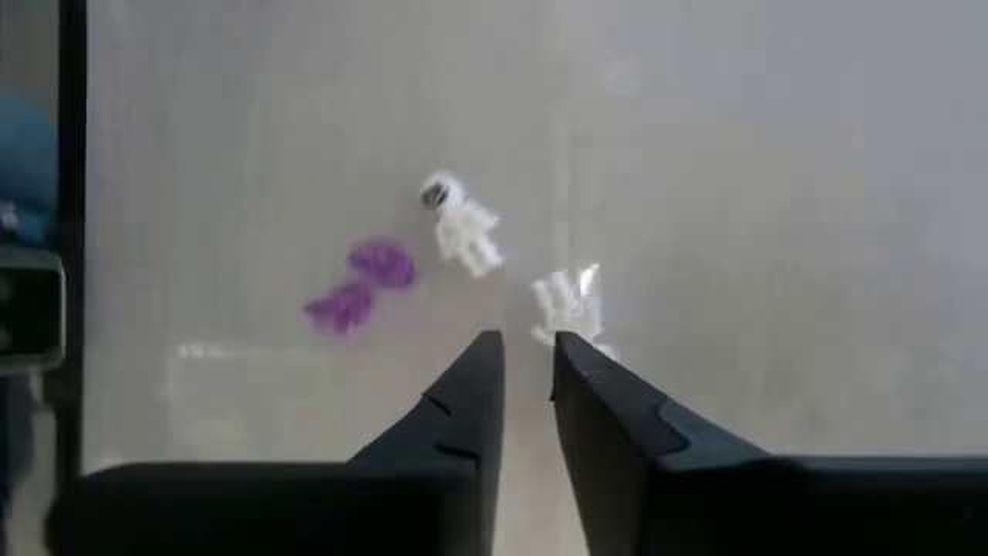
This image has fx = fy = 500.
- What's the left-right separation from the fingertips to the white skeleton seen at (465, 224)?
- 1.8 cm left
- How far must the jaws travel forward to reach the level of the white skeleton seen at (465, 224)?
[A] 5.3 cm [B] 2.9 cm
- A
